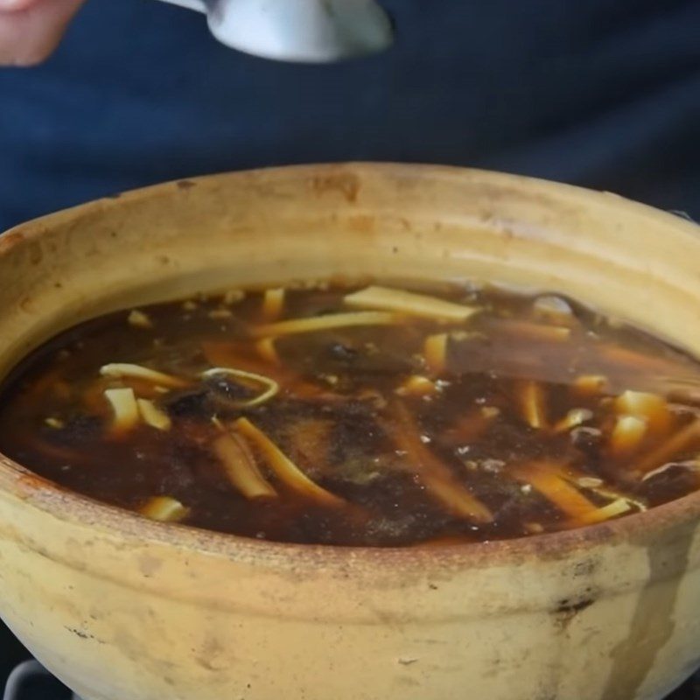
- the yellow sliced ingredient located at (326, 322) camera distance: 70.2 cm
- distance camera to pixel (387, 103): 80.6 cm
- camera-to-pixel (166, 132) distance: 80.2 cm
